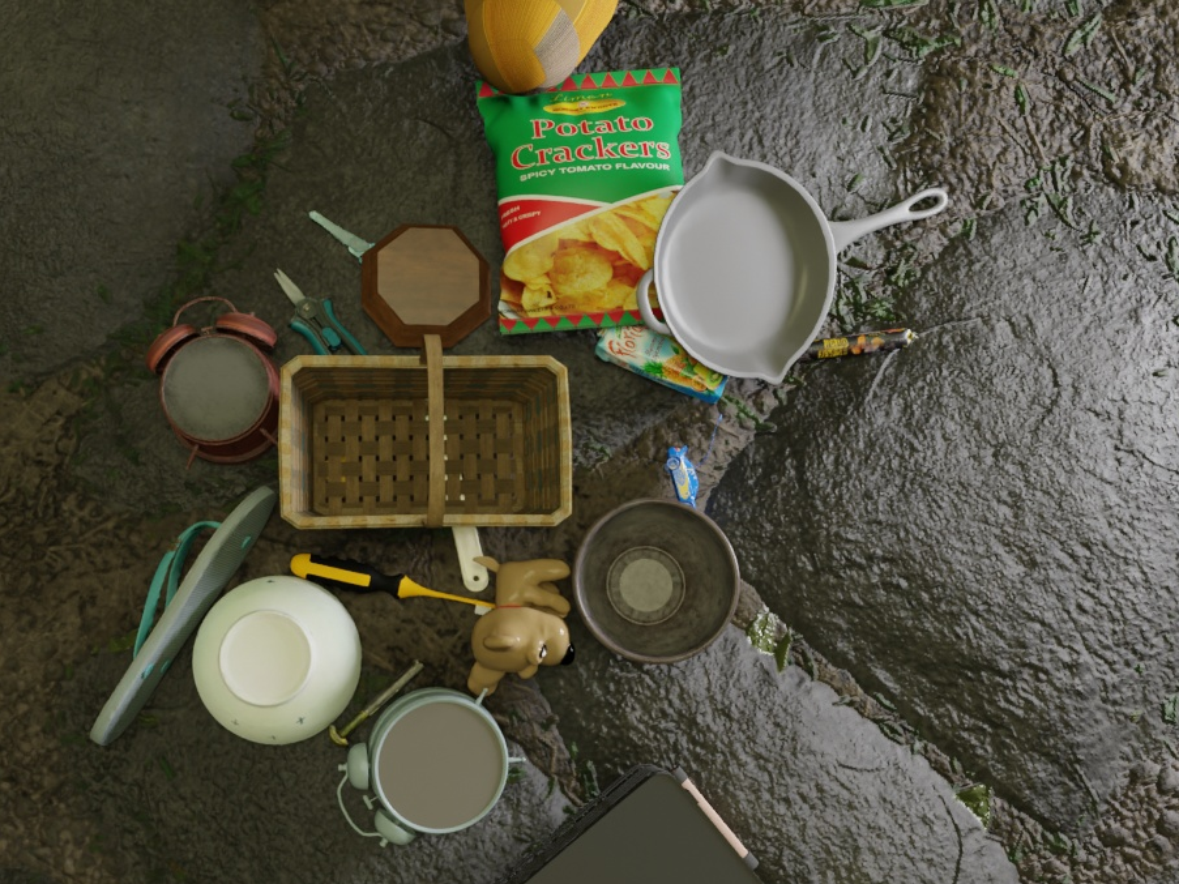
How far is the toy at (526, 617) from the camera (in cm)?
105.6
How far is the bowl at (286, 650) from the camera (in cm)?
106.4
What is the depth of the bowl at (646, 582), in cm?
107.2
